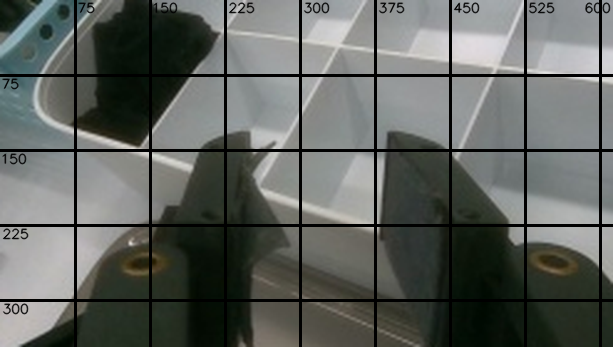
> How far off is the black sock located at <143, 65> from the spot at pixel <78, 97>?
Roughly 4.7 cm
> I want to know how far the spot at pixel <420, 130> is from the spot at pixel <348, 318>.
Roughly 8.7 cm
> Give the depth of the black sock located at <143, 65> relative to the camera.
Roughly 22.4 cm
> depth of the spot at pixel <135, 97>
Roughly 24.0 cm
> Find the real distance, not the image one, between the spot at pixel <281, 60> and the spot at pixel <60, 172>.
Roughly 15.9 cm
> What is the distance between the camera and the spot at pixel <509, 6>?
Roughly 25.7 cm
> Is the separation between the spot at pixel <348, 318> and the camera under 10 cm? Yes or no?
No
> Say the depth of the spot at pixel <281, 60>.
Roughly 24.1 cm
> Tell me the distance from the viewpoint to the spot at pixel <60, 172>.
Roughly 30.9 cm
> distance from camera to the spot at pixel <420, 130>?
Roughly 23.8 cm
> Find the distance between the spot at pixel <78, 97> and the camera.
Roughly 24.9 cm
